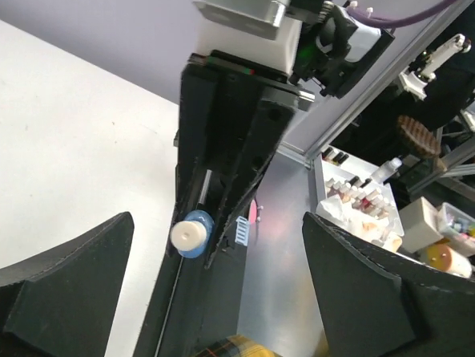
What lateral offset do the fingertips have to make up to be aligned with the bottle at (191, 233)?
About 0.016 m left.

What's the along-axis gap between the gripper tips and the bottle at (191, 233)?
Around 0.014 m to go.

